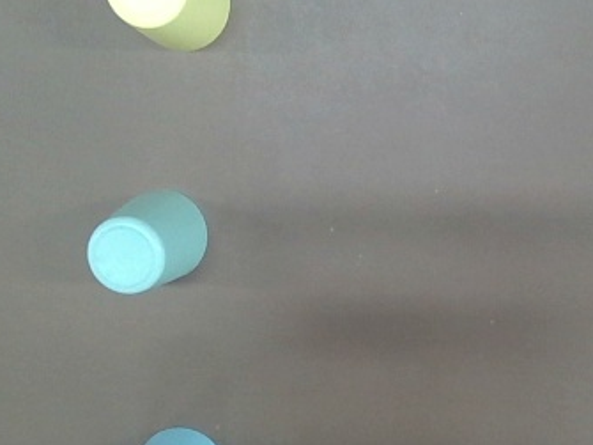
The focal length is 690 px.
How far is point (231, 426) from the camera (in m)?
0.597
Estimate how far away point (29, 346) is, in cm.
58.7
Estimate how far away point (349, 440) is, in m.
0.597
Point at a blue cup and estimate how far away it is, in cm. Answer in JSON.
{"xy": [151, 243], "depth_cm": 48.3}
